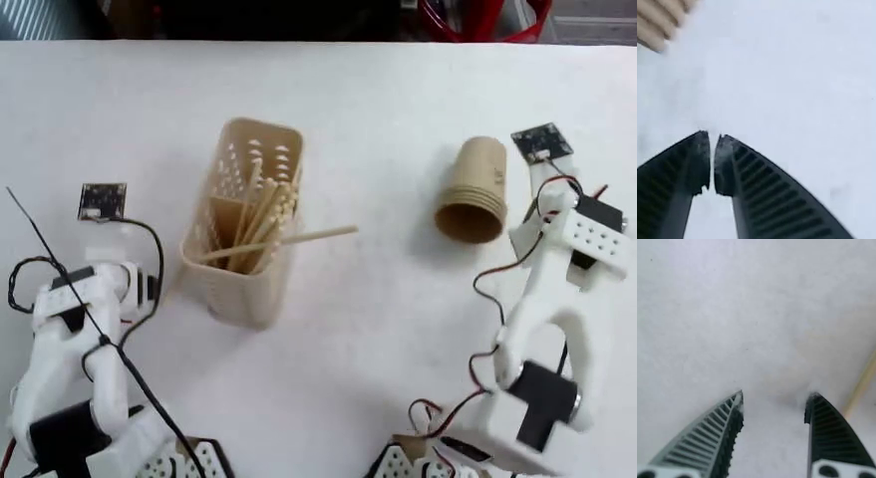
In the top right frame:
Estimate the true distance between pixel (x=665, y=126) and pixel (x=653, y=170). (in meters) 0.074 meters
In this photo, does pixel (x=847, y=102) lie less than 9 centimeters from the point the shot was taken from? no
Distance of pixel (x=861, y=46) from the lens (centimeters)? 19.9 centimeters
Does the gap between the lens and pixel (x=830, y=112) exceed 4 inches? yes
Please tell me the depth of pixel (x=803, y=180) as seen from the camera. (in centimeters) 21.6 centimeters
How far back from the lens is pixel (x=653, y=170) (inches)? 4.5 inches
